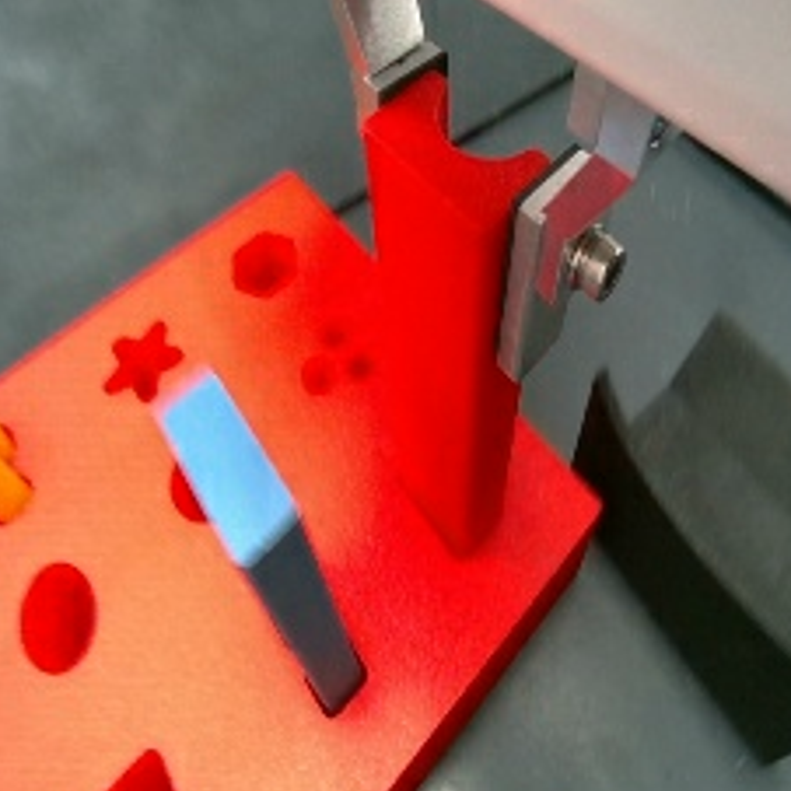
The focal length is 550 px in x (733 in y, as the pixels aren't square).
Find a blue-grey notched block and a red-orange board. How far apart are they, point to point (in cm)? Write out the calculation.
Blue-grey notched block: at (239, 488), depth ~ 12.2 cm
Red-orange board: at (155, 642), depth ~ 20.8 cm
Offset in the image plane ~ 8.4 cm
Depth offset = 20.8 - 12.2 = 8.6 cm
Total distance = sqrt(offset in the image plane**2 + depth offset**2) = sqrt(8.4**2 + 8.6**2) = 12.0 cm
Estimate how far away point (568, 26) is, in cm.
7.4
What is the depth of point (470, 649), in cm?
20.3
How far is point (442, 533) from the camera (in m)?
0.217
